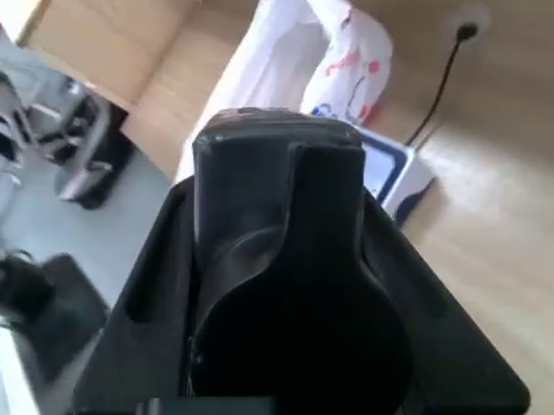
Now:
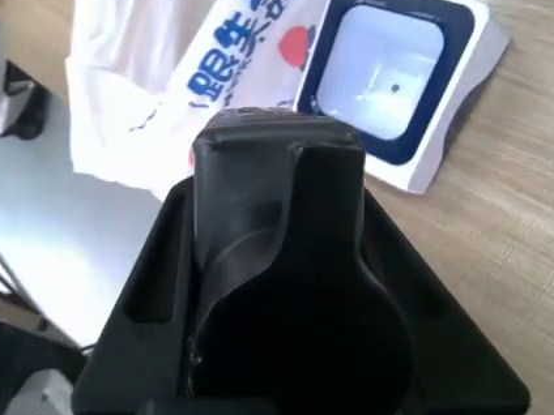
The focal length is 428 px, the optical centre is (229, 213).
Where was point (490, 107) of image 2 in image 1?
[423, 208]
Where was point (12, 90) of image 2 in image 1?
[92, 167]
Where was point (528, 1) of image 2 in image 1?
[446, 160]
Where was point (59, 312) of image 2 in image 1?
hidden
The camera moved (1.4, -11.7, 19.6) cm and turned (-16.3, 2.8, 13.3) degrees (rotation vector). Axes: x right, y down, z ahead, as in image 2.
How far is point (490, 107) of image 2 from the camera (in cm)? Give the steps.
Same point in image 1: (423, 208)
Lens distortion: small
Without the rotation = (423, 208) rotated by (16.3, -2.8, -13.3) degrees = (388, 40)
Shift in x = 388 - 490 = -102 px
Pixels from centre = 388 - 229 = 159 px
Depth = (focal length × move right - pixels from centre × move ahead) / shift = (428 × 1.4 - 159 × 19.6) / (-102) = (599.2 - 3116.4) / (-102) = -2517.2 / (-102) = 24.7 cm
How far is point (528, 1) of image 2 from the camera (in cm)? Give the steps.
Same point in image 1: (446, 160)
Lens distortion: small
Without the rotation = (446, 160) rotated by (16.3, -2.8, -13.3) degrees = (406, -20)
Shift in x = 406 - 528 = -122 px
Pixels from centre = 406 - 229 = 177 px
Depth = (focal length × move right - pixels from centre × move ahead) / shift = (428 × 1.4 - 177 × 19.6) / (-122) = (599.2 - 3469.2) / (-122) = -2870 / (-122) = 23.5 cm
